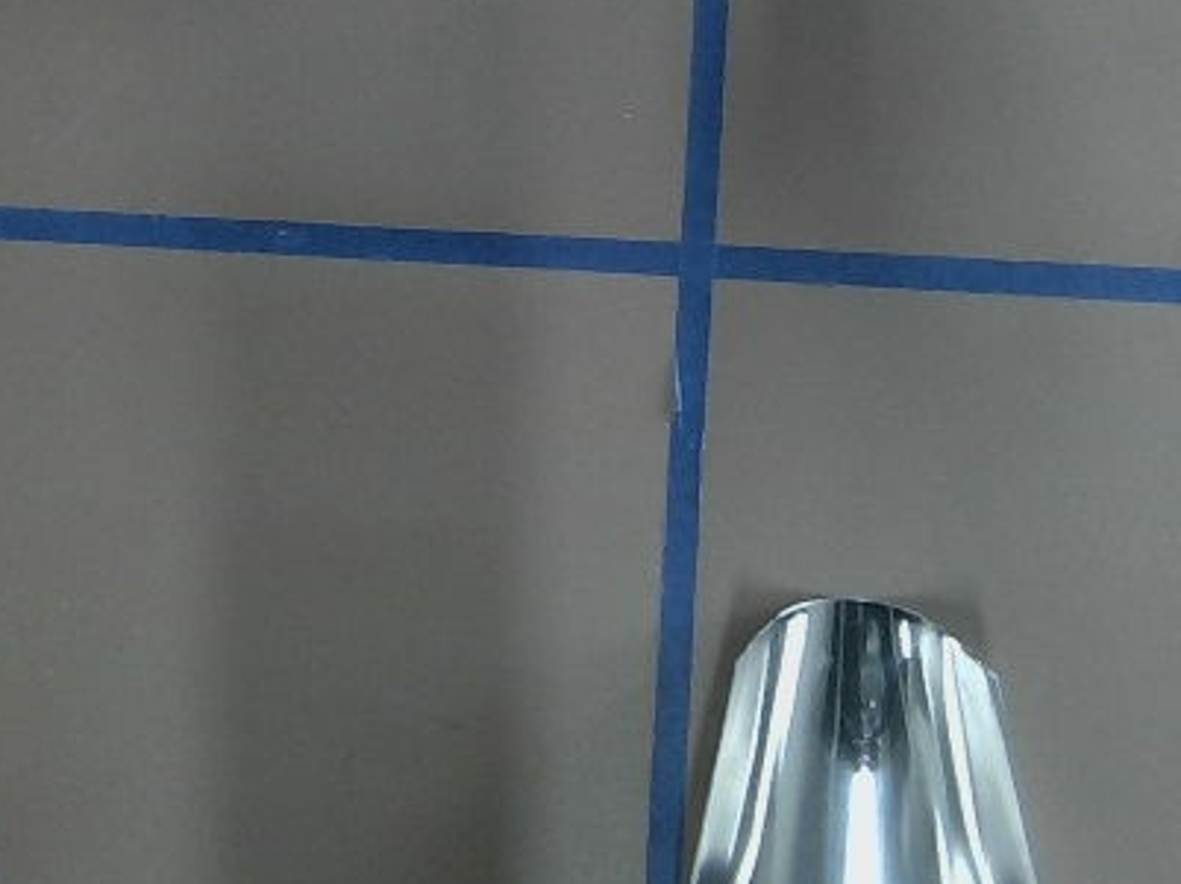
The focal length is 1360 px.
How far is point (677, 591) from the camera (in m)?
0.39
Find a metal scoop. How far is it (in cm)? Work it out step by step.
Location: (859, 829)
Endpoints: (712, 784), (1012, 784)
Apparent span = 1012 - 712 = 300 px
Physical span: about 8.1 cm
Depth = focal length * physical span / apparent span = 1360 * 8.1 / 300 = 36.7 cm
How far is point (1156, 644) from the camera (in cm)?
38.0
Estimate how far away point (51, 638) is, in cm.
40.1
